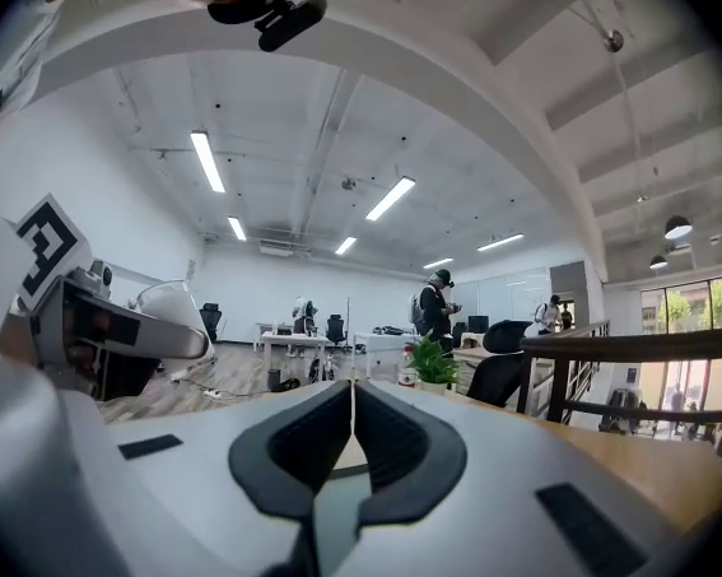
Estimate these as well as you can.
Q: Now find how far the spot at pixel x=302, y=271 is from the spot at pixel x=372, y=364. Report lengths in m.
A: 3.68m
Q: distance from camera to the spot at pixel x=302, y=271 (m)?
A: 6.23m
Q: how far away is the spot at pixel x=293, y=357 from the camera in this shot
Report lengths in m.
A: 4.79m
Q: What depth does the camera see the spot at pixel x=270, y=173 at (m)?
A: 3.22m
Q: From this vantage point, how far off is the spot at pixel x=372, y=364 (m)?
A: 4.90m
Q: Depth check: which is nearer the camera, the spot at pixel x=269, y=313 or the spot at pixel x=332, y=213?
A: the spot at pixel x=332, y=213
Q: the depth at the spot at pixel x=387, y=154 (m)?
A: 3.02m
